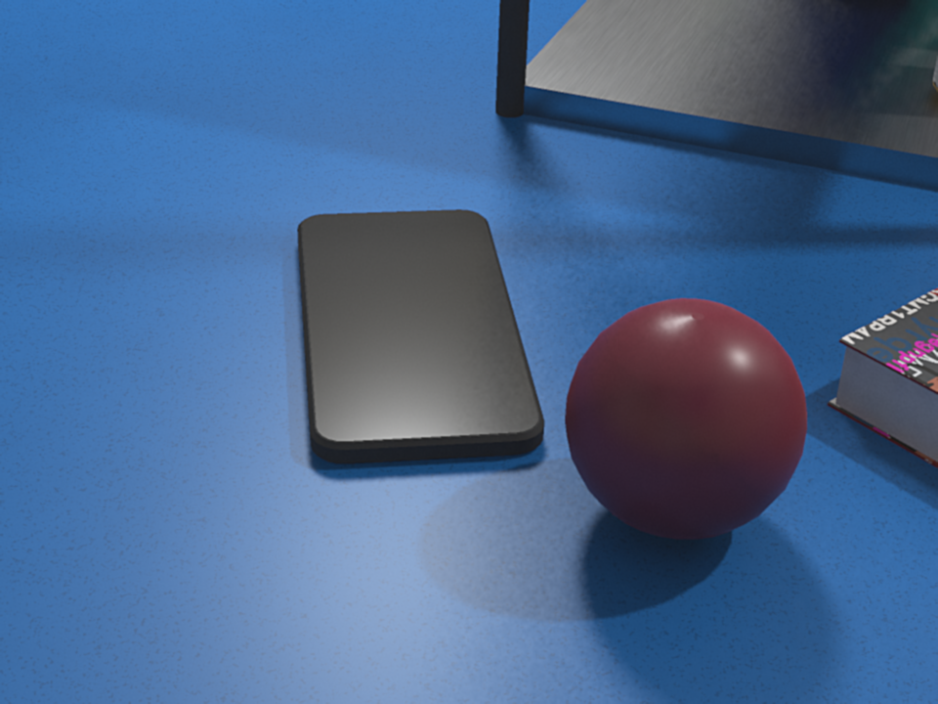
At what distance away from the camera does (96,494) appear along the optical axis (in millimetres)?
443

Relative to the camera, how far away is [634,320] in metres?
0.413

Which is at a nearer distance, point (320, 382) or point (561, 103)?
point (320, 382)

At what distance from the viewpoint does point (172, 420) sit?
474mm

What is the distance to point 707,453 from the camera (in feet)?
1.287

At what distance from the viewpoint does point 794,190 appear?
0.621 meters

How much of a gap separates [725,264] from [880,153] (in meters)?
0.106

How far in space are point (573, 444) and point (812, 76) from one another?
0.332 m

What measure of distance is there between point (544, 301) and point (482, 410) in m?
0.083

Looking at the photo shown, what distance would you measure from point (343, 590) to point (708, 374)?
113mm

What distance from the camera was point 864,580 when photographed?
1.379ft

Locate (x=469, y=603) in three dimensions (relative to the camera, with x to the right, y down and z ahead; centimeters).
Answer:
(0.0, 6.7, 40.8)

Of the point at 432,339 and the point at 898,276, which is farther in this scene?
the point at 898,276

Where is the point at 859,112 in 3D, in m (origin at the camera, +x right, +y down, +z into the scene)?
(0.167, -0.102, 0.653)

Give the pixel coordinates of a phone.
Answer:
(411, 340)

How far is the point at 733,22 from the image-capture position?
0.741 metres

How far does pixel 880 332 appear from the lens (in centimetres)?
48.2

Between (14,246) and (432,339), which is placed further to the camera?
(14,246)
